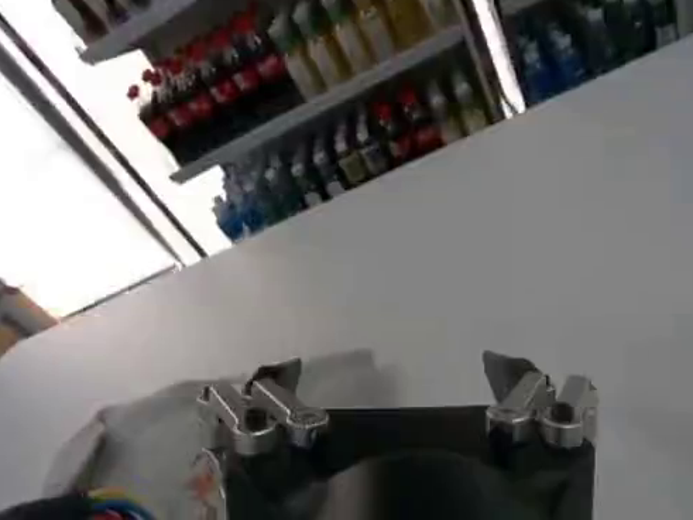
<question>distance from camera to point 116,81?
a. 3.4 meters b. 1.9 meters</question>
<answer>b</answer>
<question>Which one's nearer, point 155,232 or point 136,78?
a. point 136,78 b. point 155,232</question>
<answer>a</answer>
<question>Between point 661,380 and point 395,307, which is further from where the shot was taken?
a. point 395,307 b. point 661,380</question>
<answer>a</answer>
